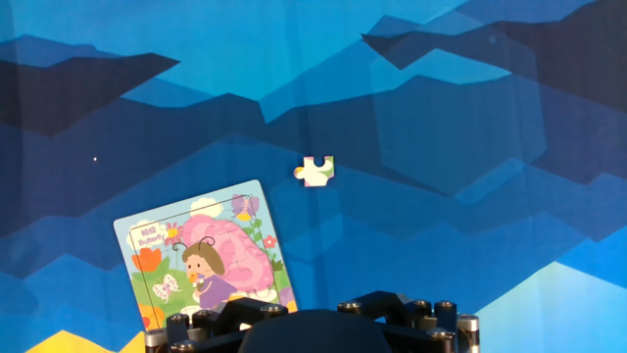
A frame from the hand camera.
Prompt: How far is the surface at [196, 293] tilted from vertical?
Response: 89°

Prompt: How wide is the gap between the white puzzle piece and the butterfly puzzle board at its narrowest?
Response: 0.035 metres

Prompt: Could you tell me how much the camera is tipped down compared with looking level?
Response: 89°

